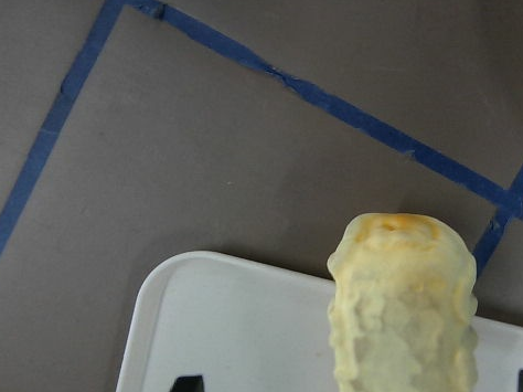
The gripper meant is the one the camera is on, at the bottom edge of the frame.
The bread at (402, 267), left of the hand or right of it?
right

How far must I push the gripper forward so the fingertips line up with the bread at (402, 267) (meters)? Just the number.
0.067

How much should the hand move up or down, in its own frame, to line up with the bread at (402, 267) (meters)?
up by 0.020

